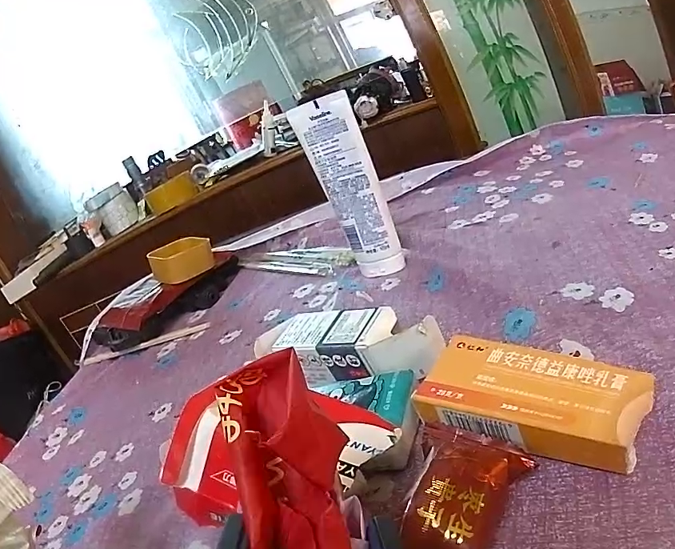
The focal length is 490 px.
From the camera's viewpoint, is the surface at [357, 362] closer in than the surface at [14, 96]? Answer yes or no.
yes
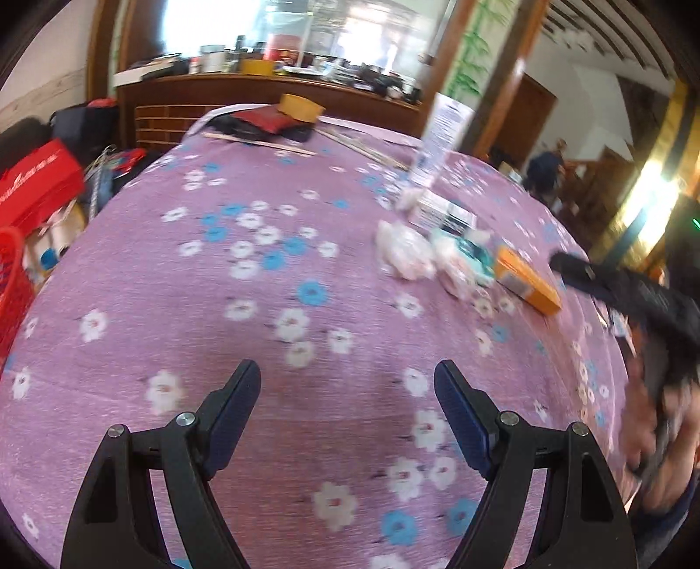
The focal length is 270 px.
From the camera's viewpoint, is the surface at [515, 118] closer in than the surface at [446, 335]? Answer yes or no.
no
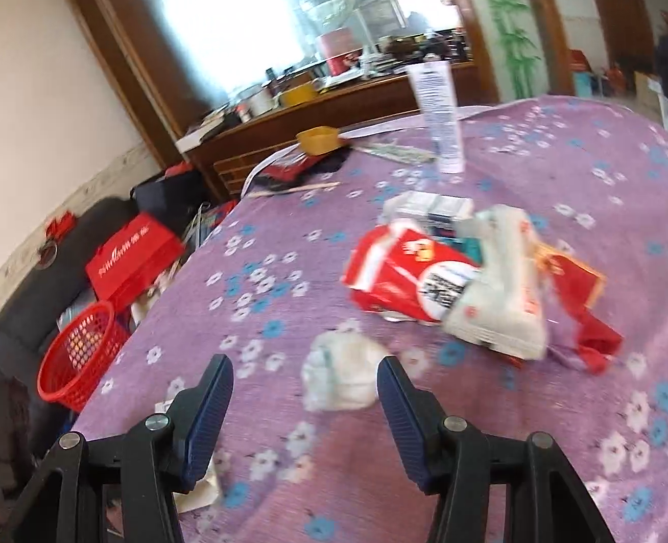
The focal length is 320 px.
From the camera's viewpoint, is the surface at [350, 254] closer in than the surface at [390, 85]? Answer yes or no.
yes
